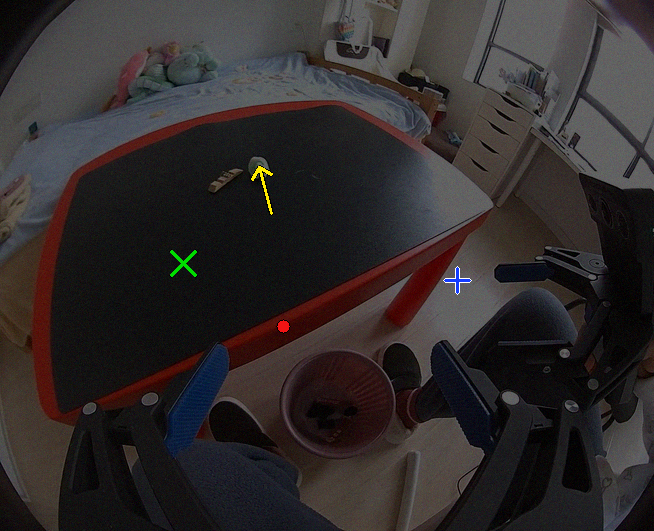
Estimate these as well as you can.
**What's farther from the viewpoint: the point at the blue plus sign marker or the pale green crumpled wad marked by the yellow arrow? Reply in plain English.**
From the camera's viewpoint, the farther of the point at the blue plus sign marker and the pale green crumpled wad marked by the yellow arrow is the point at the blue plus sign marker.

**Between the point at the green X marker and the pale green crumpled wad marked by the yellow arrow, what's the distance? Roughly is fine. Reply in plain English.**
The pale green crumpled wad marked by the yellow arrow lies at a distance from the point at the green X marker of about 160 millimetres.

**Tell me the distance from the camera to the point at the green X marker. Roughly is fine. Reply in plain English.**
Relative to the camera, the point at the green X marker sits at a depth of 216 millimetres.

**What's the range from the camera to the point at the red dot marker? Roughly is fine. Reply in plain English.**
Judging by eye, the point at the red dot marker is 201 millimetres from the camera.

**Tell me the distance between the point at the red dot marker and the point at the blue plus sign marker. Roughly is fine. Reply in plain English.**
The point at the red dot marker and the point at the blue plus sign marker are 891 millimetres apart.

